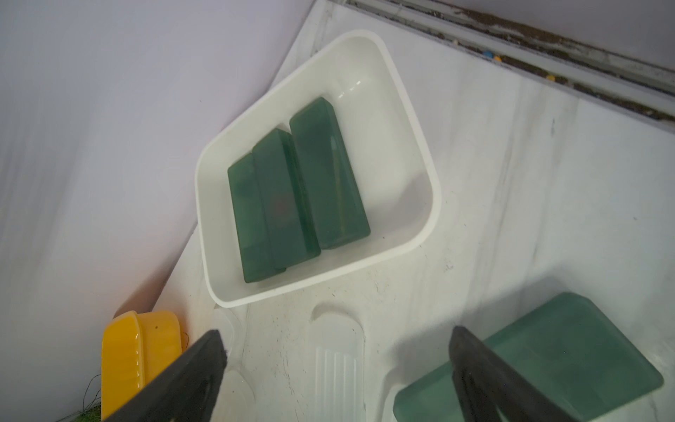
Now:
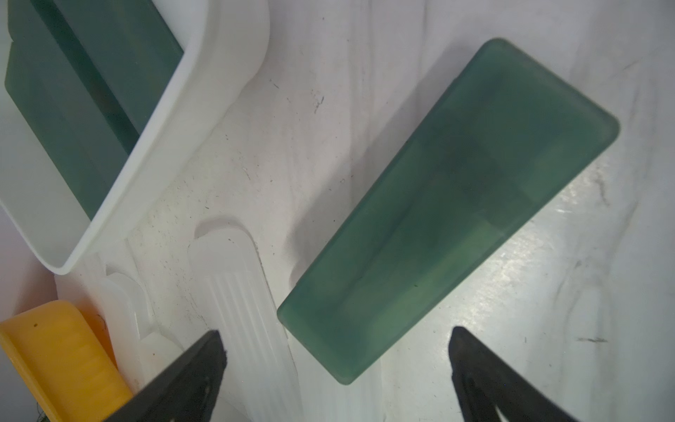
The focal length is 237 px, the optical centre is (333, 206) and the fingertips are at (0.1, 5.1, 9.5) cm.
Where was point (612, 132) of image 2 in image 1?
[659, 382]
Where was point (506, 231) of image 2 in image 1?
[584, 416]
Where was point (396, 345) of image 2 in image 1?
out of view
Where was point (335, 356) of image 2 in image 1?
out of view
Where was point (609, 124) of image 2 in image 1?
[657, 376]
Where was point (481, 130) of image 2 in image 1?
[570, 344]
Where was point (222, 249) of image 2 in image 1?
[343, 333]
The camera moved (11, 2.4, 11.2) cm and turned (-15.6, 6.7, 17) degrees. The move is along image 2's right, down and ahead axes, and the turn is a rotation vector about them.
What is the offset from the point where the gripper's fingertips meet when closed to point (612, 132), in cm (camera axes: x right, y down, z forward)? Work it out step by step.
Match in image 1: (659, 382)
Lens distortion: small, but non-square pixels can throw off triangulation
Depth by eye ≈ 9.9 cm
Right of the camera ≈ 11.7 cm
Down from the camera ≈ -2.9 cm
Offset = (right, down, depth) - fingertips = (11.7, -2.9, 9.9) - (0.1, 5.1, 9.5) = (11.6, -8.0, 0.4) cm
If I closed now, would that point be between the fingertips? no
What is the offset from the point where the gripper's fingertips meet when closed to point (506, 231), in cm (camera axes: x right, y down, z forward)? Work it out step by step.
Match in image 1: (584, 416)
Lens distortion: small
Without the rotation = (584, 416) rotated by (15.6, -6.7, -17) degrees = (535, 251)
Shift in x = 535 - 506 = 29 px
Pixels from centre = 535 - 333 = 202 px
Depth = (focal length × move right - pixels from centre × move ahead) / shift = (237 × 11 - 202 × 11.2) / 29 = (2607 - 2262.4) / 29 = 344.6 / 29 = 11.9 cm
Right of the camera = (x - centre x) × depth / focal length = (506 - 333) × 11.9 / 237 = 8.7 cm
Down from the camera = (y - centre y) × depth / focal length = (231 - 206) × 11.9 / 237 = 1.3 cm
Offset = (right, down, depth) - fingertips = (8.7, 1.3, 11.9) - (0.1, 5.1, 9.5) = (8.6, -3.8, 2.4) cm
If I closed now, would that point be between the fingertips? no
